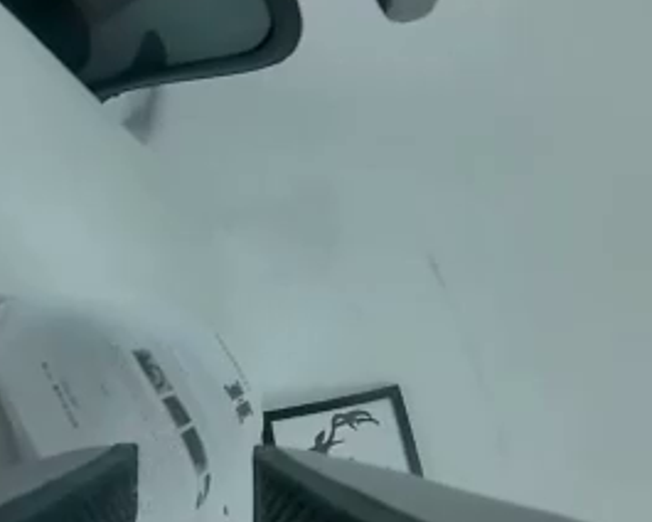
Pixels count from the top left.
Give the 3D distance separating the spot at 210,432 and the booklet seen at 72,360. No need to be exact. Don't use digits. thirteen centimetres
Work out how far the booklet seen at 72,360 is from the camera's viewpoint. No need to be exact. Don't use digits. sixteen centimetres
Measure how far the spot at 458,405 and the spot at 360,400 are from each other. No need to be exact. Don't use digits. fourteen centimetres
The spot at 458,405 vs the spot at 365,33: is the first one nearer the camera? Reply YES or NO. YES
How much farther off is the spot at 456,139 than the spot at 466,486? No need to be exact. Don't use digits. nineteen centimetres
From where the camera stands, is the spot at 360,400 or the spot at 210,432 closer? the spot at 210,432
